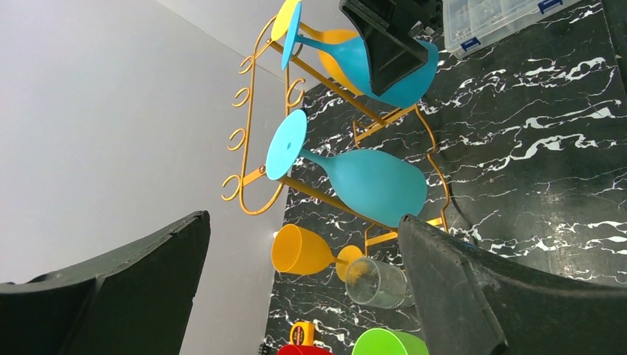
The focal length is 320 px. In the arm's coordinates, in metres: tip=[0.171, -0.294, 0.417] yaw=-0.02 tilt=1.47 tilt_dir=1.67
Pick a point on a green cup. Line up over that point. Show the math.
Green cup: pixel (379, 342)
Where the gripper would land: (551, 310)
Error right in the image ≈ -0.155 m
Error up in the image ≈ -0.032 m
Image right, in the arm's axes = (cos(yaw), sin(yaw)) = (cos(-0.02), sin(-0.02)) = (1.000, -0.020)
Image up, in the arm's axes = (-sin(yaw), cos(yaw)) = (0.020, 1.000)
Move = error right × image right + error up × image up = -0.155 × (1.000, -0.020) + (-0.032) × (0.020, 1.000) = (-0.156, -0.029) m
Goal = tip + move = (0.171, -0.294) + (-0.156, -0.029) = (0.015, -0.323) m
Distance to move = √((-0.156)² + (-0.029)²) = 0.159 m
Already lined up (within 0.02 m)? 0.159 ≥ 0.02, so no
